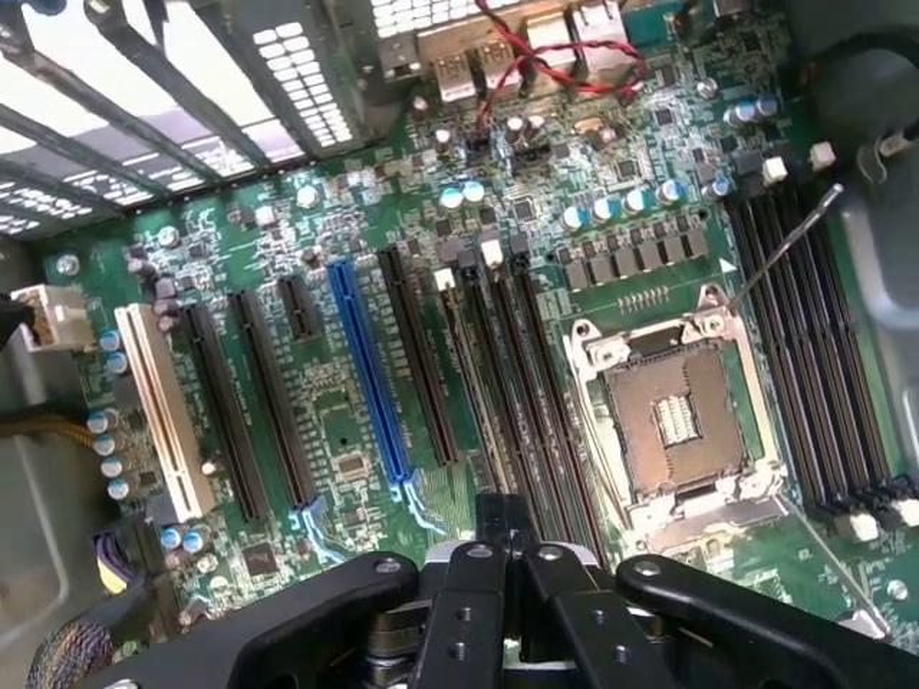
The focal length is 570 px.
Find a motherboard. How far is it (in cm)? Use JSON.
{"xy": [352, 343], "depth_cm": 22.2}
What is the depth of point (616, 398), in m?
0.234
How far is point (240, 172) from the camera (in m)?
0.222
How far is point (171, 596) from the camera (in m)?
0.227
